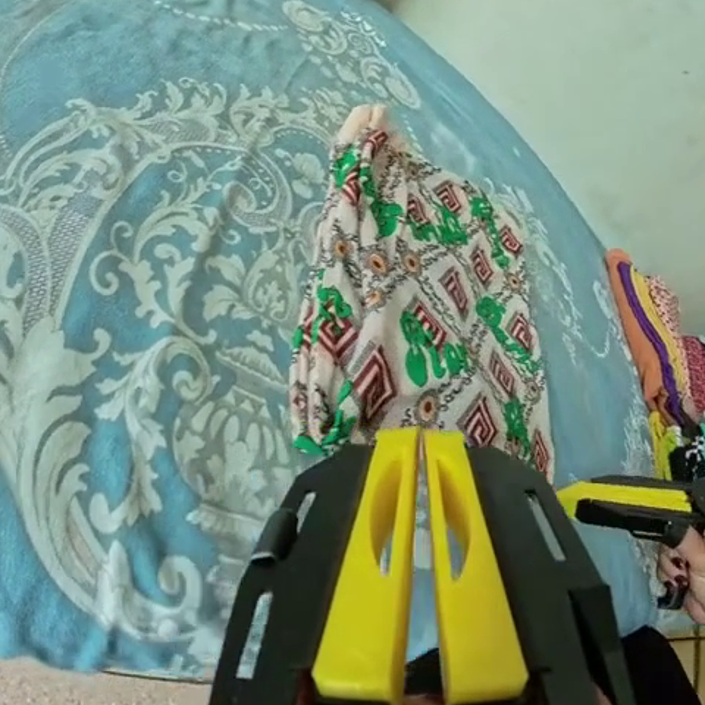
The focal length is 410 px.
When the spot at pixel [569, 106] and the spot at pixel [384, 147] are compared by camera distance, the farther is the spot at pixel [569, 106].
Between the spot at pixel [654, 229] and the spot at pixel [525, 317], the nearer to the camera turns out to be the spot at pixel [525, 317].
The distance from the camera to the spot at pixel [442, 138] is 0.743 meters.
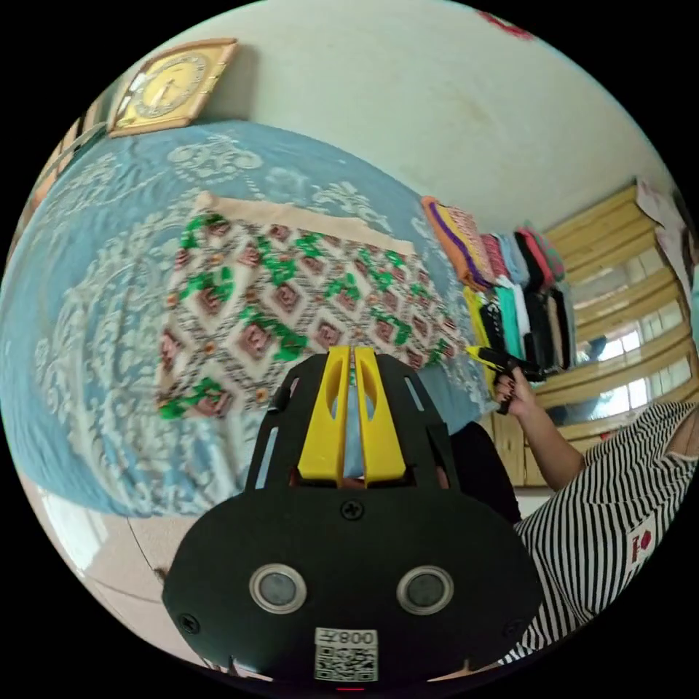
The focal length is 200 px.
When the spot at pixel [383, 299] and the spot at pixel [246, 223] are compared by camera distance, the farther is the spot at pixel [383, 299].
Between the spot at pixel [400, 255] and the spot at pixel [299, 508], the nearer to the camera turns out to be the spot at pixel [299, 508].
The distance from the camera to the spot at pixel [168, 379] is 0.228 meters.
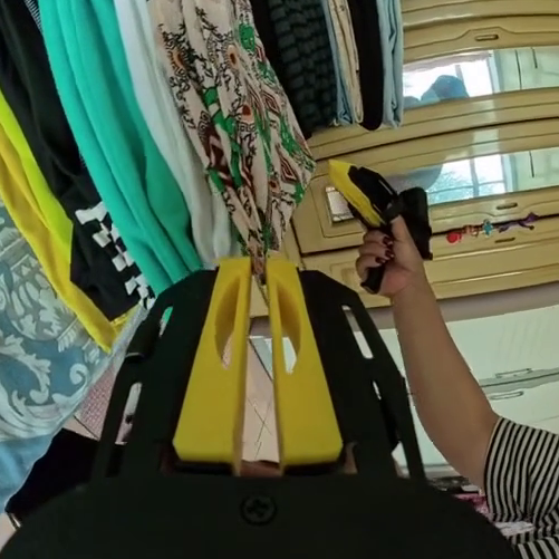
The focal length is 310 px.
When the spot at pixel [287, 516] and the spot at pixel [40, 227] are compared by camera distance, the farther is the spot at pixel [40, 227].
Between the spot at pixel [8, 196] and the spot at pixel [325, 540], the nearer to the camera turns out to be the spot at pixel [325, 540].
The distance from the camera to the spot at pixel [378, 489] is 0.051 meters.
